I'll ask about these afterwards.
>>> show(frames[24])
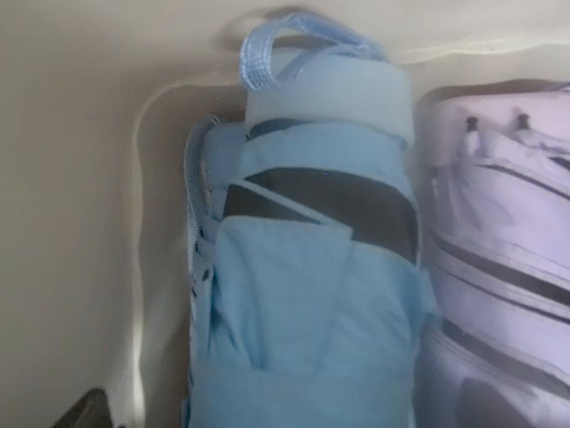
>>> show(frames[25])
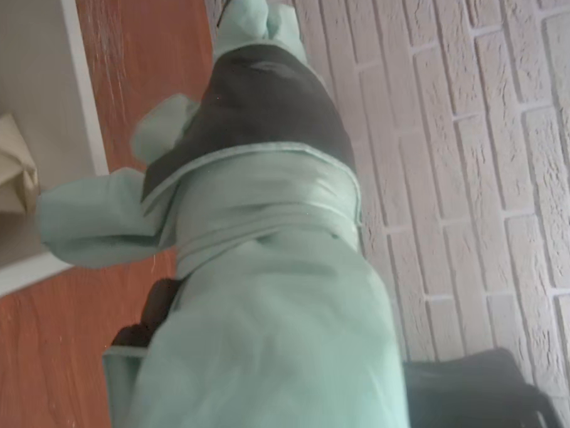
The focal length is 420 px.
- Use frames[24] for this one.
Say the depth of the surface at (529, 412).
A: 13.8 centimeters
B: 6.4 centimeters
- A
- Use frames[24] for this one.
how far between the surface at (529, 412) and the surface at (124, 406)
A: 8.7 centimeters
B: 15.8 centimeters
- B
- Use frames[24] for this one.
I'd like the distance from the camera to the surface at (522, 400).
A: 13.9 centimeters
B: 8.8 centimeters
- A
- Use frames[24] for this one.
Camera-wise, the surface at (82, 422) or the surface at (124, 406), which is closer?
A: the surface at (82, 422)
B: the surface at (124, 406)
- A
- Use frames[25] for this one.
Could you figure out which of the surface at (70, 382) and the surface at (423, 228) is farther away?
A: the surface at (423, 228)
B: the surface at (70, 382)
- A
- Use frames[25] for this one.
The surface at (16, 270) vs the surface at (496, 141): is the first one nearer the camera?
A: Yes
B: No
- A
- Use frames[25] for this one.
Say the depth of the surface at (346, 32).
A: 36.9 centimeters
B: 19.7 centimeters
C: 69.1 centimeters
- C
